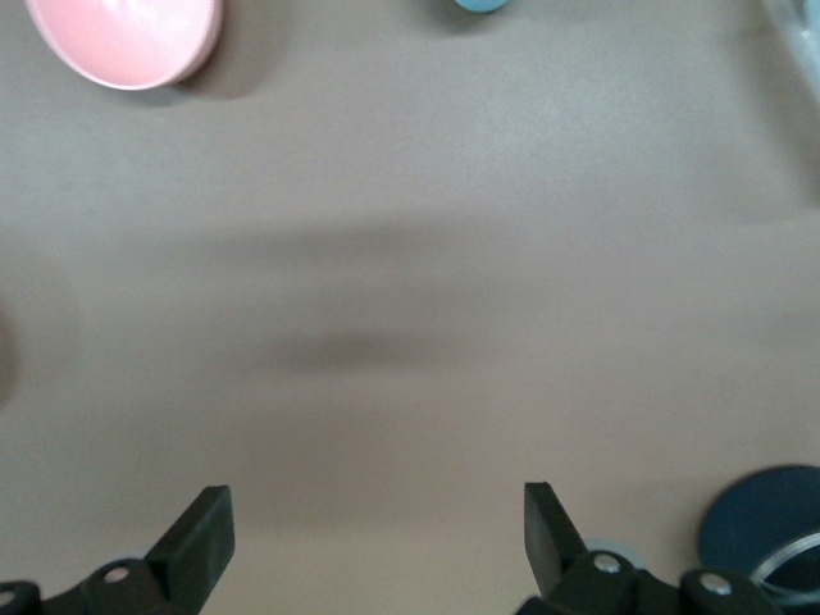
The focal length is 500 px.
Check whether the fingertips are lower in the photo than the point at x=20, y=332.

yes

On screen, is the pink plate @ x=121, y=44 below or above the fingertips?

above

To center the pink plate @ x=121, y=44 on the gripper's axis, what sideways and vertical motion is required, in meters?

0.219 meters to the left, 0.243 meters up

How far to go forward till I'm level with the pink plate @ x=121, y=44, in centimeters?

about 25.9 centimeters

